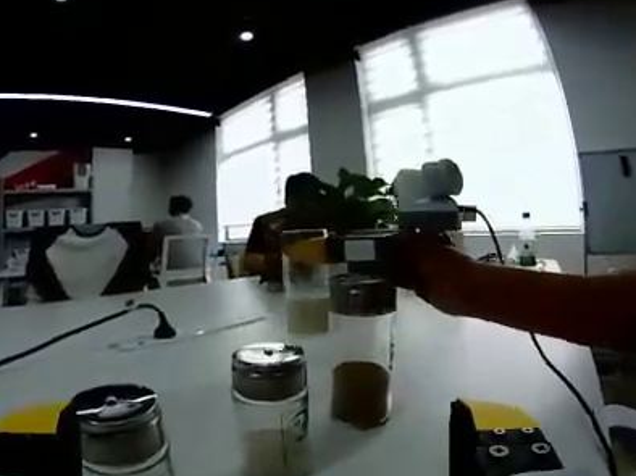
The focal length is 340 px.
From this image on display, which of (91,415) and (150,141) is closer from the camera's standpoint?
(91,415)

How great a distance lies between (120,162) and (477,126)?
4829 mm

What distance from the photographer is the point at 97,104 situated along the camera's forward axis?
373.7cm

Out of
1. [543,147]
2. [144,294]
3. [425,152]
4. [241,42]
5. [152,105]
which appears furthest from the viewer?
[152,105]

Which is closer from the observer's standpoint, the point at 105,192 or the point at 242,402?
the point at 242,402

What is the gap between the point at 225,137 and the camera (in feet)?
14.13

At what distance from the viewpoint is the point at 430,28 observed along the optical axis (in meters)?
2.38

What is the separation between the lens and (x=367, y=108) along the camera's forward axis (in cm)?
285.6

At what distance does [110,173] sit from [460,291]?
211.01 inches

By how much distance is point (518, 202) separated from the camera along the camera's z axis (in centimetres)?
208.1

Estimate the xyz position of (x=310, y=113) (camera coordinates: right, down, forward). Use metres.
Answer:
(-0.046, -1.237, 3.228)

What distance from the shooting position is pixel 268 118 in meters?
3.74

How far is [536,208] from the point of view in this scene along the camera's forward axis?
6.532 feet

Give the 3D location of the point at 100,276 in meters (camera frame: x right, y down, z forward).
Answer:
(-0.735, 0.126, 0.980)

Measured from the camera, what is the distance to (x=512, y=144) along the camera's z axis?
6.816 feet

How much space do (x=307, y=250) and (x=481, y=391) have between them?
233 mm

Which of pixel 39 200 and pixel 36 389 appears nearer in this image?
pixel 36 389

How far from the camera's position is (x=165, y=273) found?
2.48 m

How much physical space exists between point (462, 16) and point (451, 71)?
1.753ft

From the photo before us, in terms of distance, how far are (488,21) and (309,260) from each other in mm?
2804

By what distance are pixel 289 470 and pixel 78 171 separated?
5210 mm

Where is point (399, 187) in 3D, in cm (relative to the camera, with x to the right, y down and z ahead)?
(8.5, -5.2, 34.2)

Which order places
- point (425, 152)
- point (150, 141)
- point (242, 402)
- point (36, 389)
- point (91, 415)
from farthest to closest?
point (150, 141)
point (425, 152)
point (36, 389)
point (242, 402)
point (91, 415)
